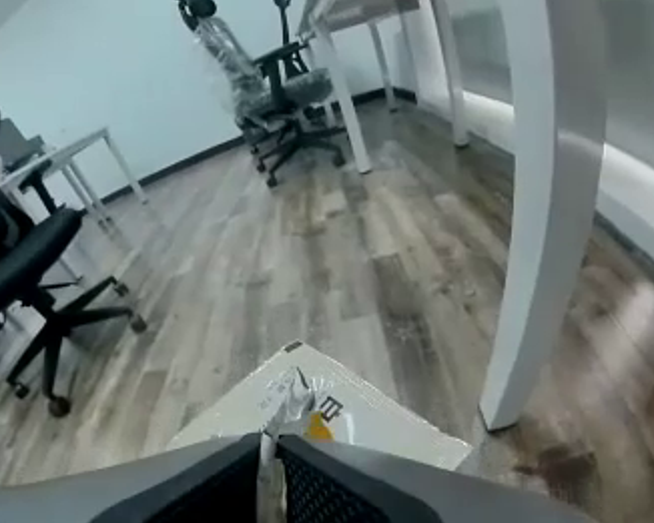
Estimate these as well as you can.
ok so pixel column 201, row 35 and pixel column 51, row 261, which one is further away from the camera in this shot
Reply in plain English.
Pixel column 201, row 35 lies farther out.
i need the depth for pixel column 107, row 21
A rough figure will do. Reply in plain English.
About 195 cm.
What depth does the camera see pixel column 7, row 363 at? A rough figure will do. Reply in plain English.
Its depth is about 97 cm.
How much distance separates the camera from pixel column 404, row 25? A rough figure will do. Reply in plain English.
179 cm.
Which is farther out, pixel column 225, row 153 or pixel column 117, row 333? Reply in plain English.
Pixel column 225, row 153, by depth.
